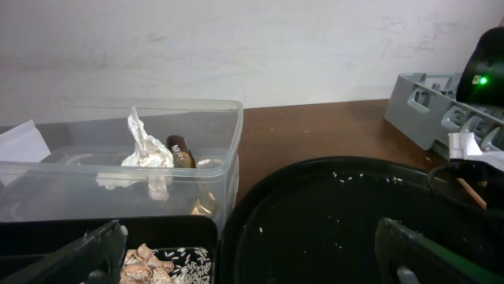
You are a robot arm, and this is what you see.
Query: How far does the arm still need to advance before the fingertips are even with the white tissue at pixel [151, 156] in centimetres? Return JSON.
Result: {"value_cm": 23.4}
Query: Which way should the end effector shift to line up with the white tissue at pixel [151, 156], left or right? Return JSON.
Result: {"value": "left"}
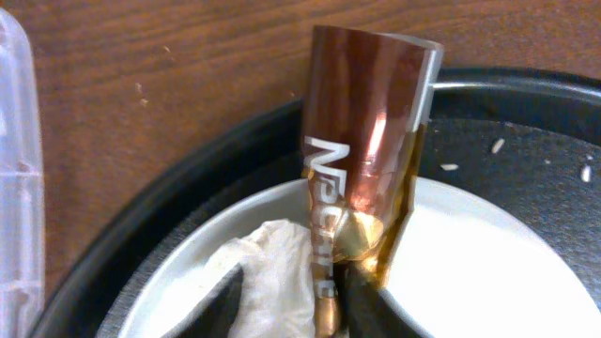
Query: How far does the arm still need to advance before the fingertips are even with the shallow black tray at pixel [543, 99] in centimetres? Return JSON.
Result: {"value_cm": 4.4}
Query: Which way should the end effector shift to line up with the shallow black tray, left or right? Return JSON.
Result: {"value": "right"}
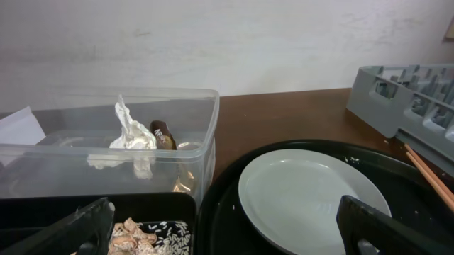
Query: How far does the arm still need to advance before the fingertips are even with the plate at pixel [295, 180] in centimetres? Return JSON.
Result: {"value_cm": 20.4}
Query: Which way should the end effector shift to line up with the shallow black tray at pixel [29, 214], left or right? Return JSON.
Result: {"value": "left"}
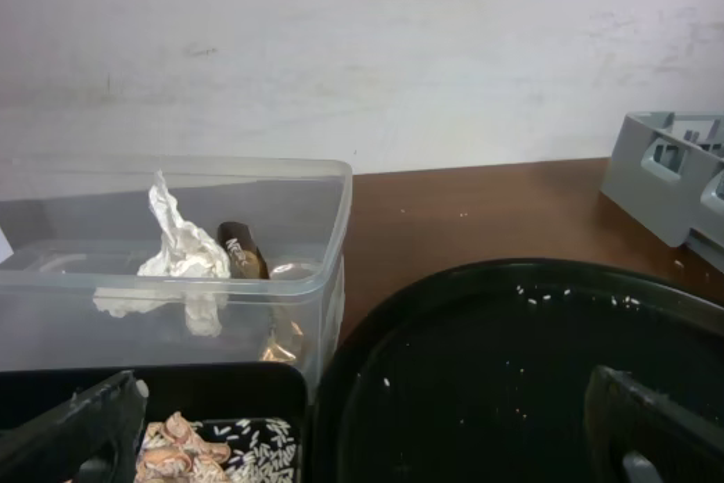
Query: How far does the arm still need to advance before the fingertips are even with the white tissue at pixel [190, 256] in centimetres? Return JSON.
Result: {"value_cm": 23.8}
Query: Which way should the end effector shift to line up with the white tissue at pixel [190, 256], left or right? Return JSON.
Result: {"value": "left"}
